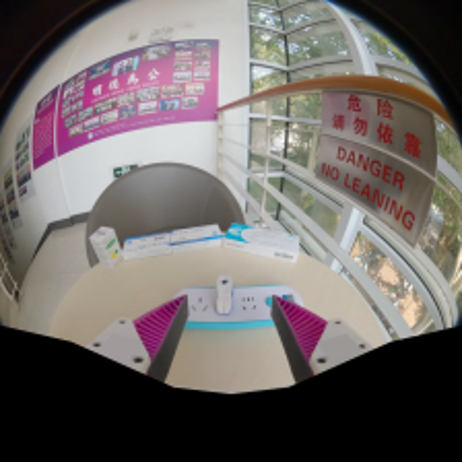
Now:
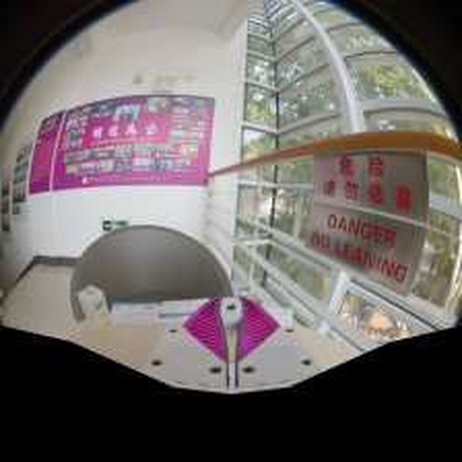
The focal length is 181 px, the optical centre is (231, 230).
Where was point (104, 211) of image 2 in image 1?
[113, 159]
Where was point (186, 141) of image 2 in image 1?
[192, 80]
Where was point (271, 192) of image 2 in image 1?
[284, 126]
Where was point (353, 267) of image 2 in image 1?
[362, 203]
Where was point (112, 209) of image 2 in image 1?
[121, 155]
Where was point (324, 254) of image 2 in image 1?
[334, 186]
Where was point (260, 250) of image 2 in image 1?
[274, 182]
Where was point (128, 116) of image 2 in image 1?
[128, 68]
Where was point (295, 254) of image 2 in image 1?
[310, 189]
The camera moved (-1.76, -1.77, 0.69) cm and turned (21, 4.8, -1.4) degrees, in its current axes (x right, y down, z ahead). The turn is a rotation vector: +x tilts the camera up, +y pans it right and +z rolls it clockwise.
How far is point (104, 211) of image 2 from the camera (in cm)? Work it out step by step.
In image 1: (113, 159)
Lens distortion: too large to triangulate
Depth by eye ~ 173.1 cm
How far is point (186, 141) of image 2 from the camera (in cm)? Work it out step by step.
In image 1: (192, 80)
Lens distortion: too large to triangulate
Depth by eye ~ 186.9 cm
